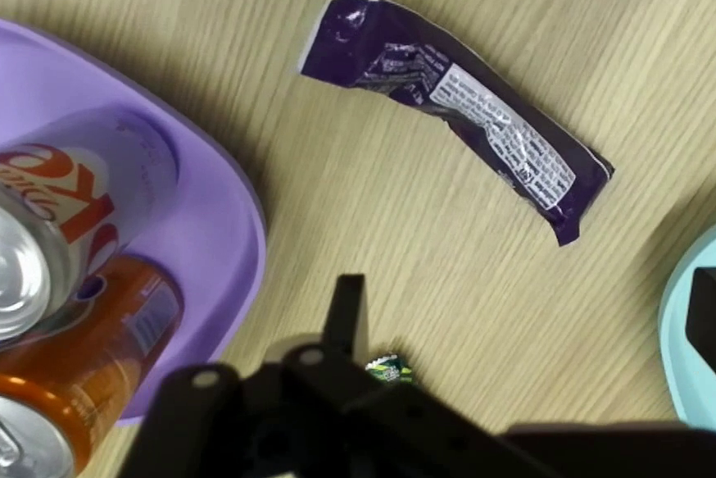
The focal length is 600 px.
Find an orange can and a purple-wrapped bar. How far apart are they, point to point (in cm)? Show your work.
Orange can: pixel (75, 366), depth ~ 23.2 cm
Purple-wrapped bar: pixel (460, 103), depth ~ 23.5 cm
Gap in the image plane ~ 18.1 cm
Depth gap = 23.5 - 23.2 = 0.3 cm
Total distance = sqrt(gap in the image plane**2 + depth gap**2) = sqrt(18.1**2 + 0.3**2) = 18.1 cm
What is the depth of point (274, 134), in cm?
27.7
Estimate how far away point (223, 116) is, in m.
0.274
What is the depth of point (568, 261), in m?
0.297
